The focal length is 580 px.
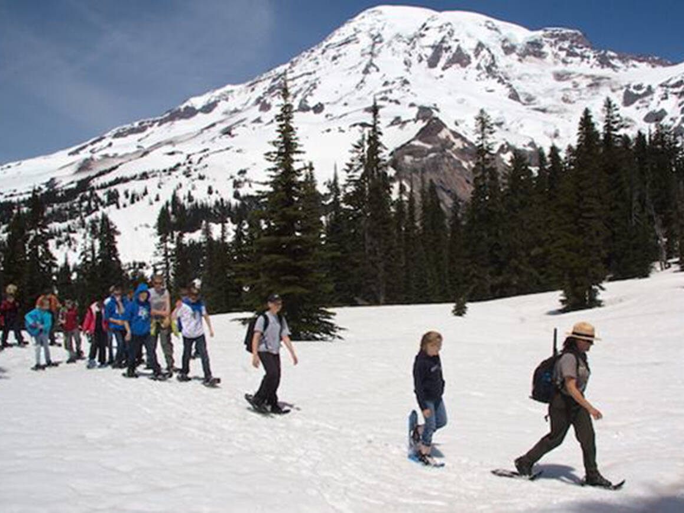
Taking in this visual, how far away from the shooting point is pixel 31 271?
52.5 meters

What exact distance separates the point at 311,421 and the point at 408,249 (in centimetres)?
6434

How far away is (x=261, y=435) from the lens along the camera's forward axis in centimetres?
851

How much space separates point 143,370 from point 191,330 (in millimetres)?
3005

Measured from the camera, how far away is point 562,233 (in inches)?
1381

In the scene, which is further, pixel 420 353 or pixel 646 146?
pixel 646 146

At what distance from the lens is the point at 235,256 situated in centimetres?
5117

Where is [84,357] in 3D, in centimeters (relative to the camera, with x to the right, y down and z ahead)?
(-738, 291, 1673)

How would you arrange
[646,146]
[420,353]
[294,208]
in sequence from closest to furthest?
[420,353], [294,208], [646,146]

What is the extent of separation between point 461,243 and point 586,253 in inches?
1154

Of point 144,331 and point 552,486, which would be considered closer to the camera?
point 552,486

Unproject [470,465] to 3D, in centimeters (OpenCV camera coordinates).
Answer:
(172, 279, 775)

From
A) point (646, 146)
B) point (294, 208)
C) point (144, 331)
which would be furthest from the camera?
point (646, 146)

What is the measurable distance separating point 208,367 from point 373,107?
127ft

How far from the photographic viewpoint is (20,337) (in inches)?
775

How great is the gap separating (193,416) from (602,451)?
6323 mm

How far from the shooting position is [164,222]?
76.5 m

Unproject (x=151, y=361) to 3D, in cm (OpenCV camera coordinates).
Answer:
(-414, 228, 1267)

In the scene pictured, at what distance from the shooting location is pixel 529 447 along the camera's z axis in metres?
8.94

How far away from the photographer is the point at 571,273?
33337mm

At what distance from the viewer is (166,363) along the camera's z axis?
46.5 feet

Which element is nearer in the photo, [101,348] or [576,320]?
[101,348]

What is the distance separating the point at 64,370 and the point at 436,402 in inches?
414
